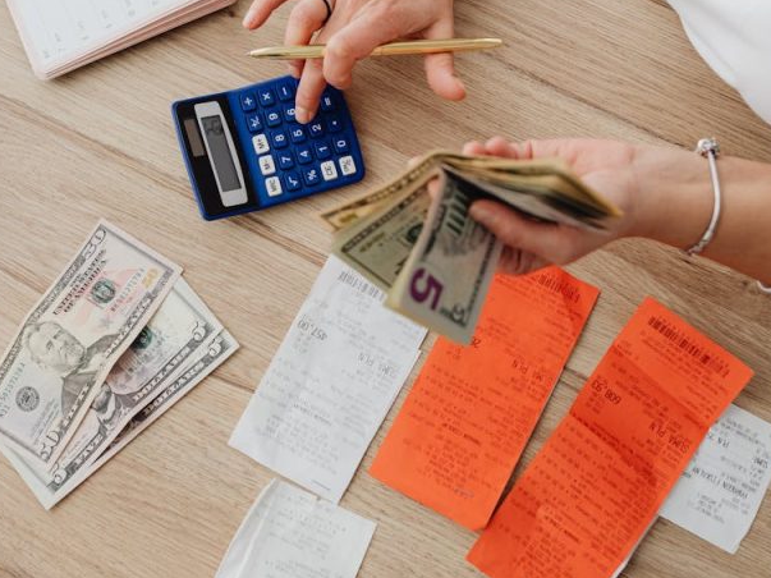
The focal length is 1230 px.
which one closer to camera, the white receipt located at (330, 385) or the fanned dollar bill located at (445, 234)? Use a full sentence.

Out of the white receipt located at (330, 385) and the fanned dollar bill located at (445, 234), closest to the camera is the fanned dollar bill.

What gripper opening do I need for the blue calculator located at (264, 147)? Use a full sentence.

For the blue calculator located at (264, 147), the width is 8.4 cm.

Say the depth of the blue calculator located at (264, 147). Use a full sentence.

Looking through the camera, the blue calculator located at (264, 147) is about 81.5 cm away.

